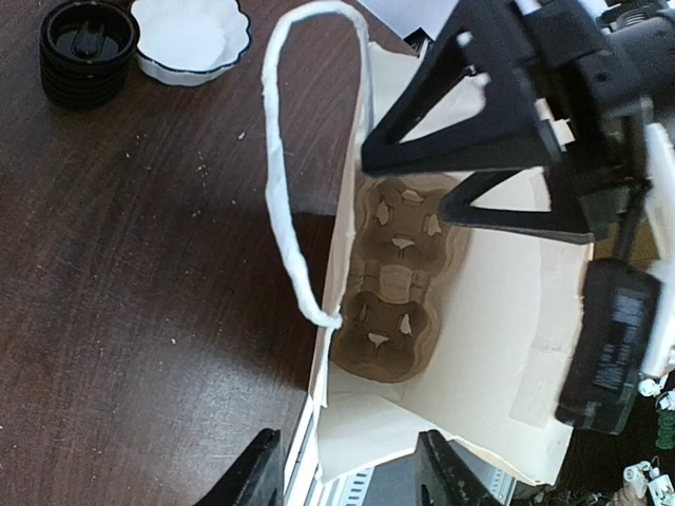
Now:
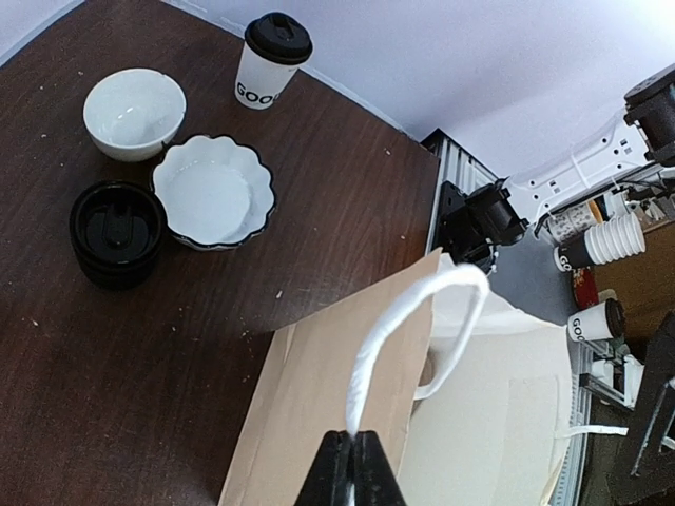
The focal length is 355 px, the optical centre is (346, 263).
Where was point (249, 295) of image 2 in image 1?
[210, 131]
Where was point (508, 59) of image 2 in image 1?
out of view
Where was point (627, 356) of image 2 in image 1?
hidden
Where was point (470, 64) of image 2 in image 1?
out of view
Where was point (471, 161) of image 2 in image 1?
hidden
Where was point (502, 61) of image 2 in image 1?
out of view
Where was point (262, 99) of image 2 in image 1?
out of view
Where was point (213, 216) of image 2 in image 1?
[185, 55]
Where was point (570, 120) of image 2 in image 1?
hidden
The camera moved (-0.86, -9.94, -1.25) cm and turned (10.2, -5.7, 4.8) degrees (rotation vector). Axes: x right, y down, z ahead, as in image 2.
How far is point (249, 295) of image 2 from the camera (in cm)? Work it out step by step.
Same point in image 1: (210, 131)
Lens distortion: too large to triangulate
Depth by eye ≈ 38.0 cm
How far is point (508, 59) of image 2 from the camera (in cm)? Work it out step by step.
Same point in image 1: out of view, so can't triangulate
Depth by eye ≈ 47.8 cm
